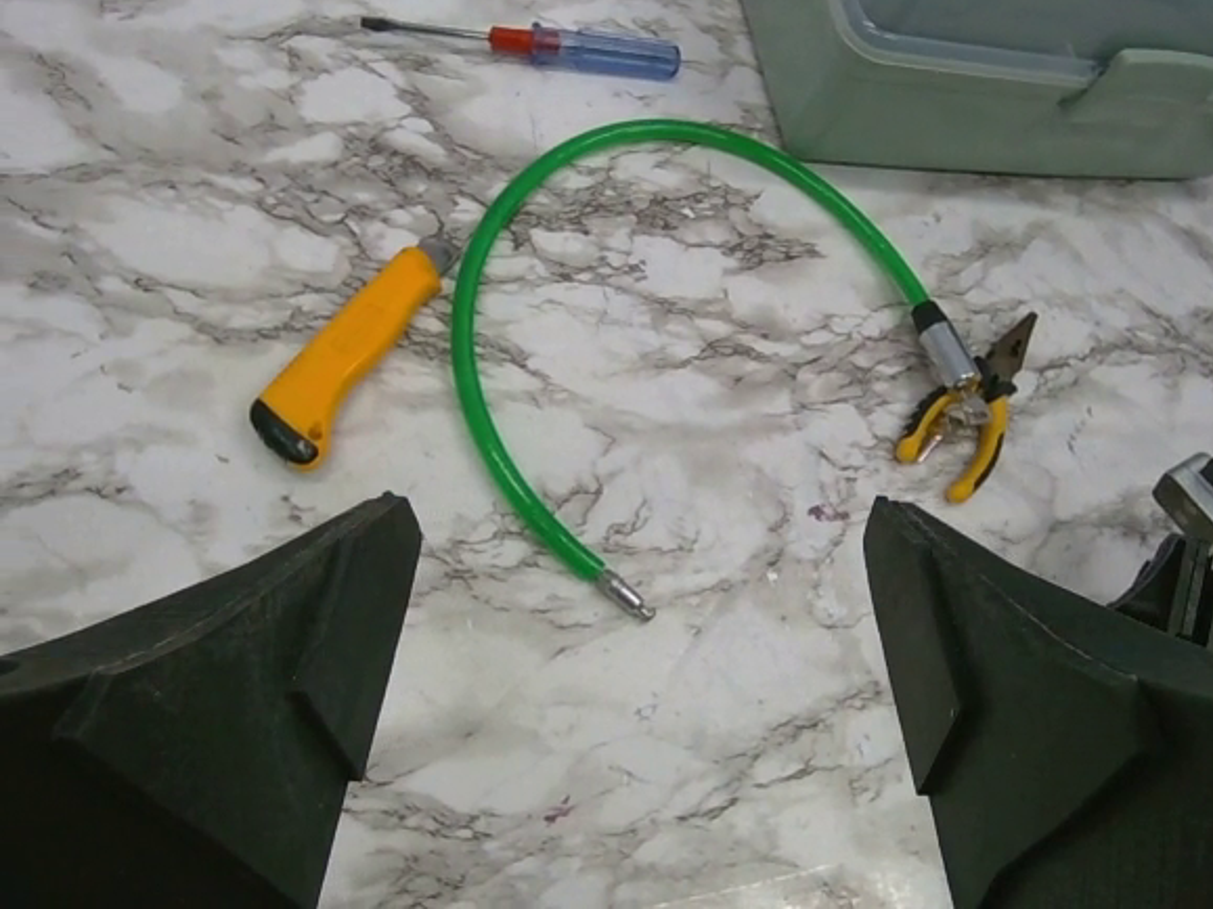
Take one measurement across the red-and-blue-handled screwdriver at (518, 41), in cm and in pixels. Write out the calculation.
Actual span: about 19.3 cm
Endpoints: (361, 22), (679, 62)
Span in pixels = sqrt((679 - 361)^2 + (62 - 22)^2) = 321 px
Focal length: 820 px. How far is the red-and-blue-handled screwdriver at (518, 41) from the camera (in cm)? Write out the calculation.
Distance from the camera = focal length * actual span / span in pixels = 820 * 19.3 / 321 = 49.3 cm
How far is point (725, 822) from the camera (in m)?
0.38
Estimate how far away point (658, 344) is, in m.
0.46
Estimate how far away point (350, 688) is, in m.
0.12
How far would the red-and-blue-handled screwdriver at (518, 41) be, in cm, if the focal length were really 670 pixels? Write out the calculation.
Distance from the camera = focal length * actual span / span in pixels = 670 * 19.3 / 321 = 40.3 cm
